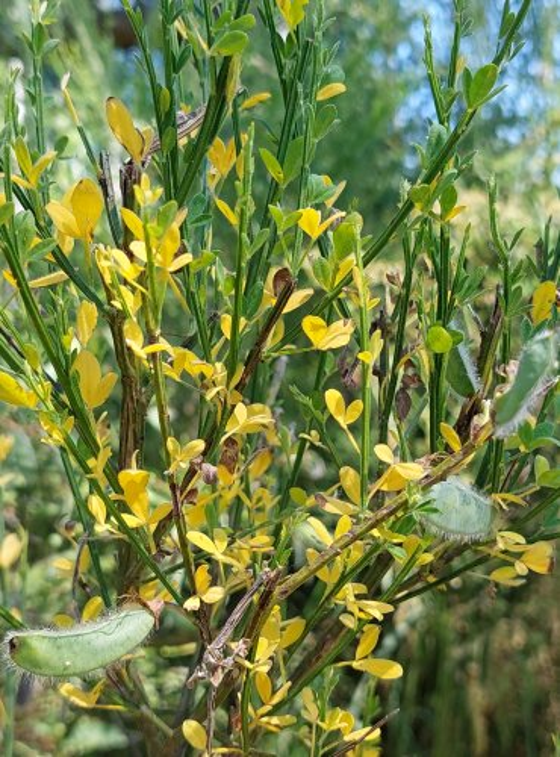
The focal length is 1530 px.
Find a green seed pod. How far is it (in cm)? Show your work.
Location: (457, 512)
Opposite edges: (429, 494), (489, 529)
Size in the image = √((489 − 429)² + (529 − 494)²) = 69 px
Actual size ≈ 1.6 cm
Distance from the camera = focal length × actual size / size in the image = 1530 × 1.6 / 69 = 35.5 cm
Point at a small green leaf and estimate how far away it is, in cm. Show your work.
Location: (292, 159)
Opposite edges: (286, 185), (298, 137)
Size in the image = √((298 − 286)² + (185 − 137)²) = 49 px
Actual size ≈ 1.1 cm
Distance from the camera = focal length × actual size / size in the image = 1530 × 1.1 / 49 = 34.3 cm
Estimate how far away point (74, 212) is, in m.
0.343
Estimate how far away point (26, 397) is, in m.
0.338
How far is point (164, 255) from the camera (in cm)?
32.8
